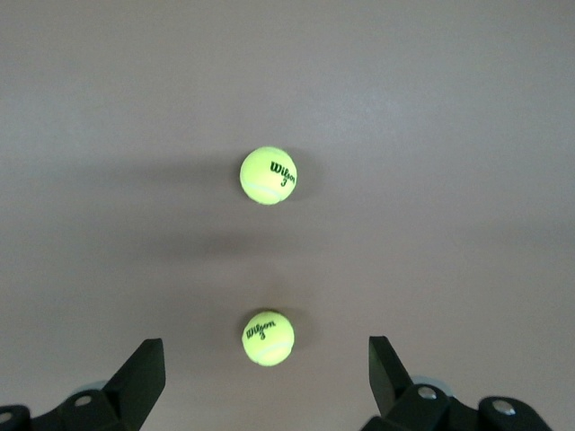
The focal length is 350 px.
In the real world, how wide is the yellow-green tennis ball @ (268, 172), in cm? 6.4cm
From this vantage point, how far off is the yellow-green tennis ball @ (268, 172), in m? 0.390m
